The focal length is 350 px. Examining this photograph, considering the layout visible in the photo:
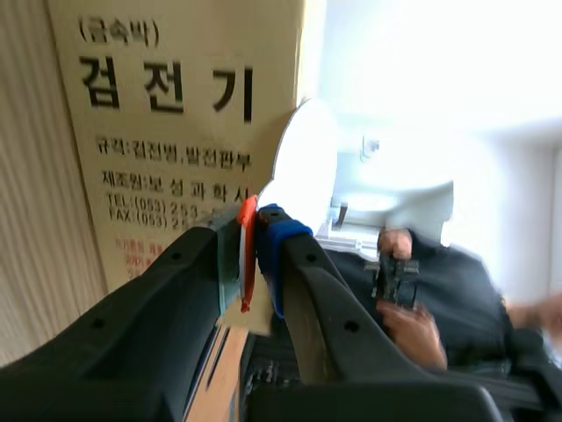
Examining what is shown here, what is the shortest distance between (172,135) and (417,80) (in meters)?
2.16

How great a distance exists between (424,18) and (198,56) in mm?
1751

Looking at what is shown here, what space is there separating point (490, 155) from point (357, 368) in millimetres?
2957

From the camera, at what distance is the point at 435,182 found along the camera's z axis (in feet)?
8.78

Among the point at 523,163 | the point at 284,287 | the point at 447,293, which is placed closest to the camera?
the point at 284,287

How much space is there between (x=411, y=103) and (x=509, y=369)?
1828mm

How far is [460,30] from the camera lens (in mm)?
1571

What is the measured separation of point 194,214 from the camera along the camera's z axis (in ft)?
0.51

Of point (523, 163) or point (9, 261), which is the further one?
point (523, 163)

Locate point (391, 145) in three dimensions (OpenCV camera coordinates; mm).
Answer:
(806, -488, 2644)

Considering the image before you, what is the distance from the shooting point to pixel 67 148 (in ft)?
0.50

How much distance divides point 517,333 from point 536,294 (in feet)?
6.46

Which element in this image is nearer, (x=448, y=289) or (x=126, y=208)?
(x=126, y=208)

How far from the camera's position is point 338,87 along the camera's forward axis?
221.6cm

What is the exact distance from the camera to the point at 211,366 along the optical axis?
0.45m

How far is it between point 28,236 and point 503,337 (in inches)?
40.41

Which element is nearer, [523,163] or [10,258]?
[10,258]

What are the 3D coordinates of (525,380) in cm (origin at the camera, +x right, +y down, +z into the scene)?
(53.4, 38.3, 75.7)

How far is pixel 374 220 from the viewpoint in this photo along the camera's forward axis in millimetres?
2876

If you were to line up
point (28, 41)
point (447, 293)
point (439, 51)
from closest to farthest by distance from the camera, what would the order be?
point (28, 41)
point (447, 293)
point (439, 51)

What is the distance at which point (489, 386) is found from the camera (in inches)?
29.02

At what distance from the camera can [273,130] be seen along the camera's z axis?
133 millimetres

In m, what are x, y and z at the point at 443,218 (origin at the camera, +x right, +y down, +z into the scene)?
(1.201, 0.073, 2.612)
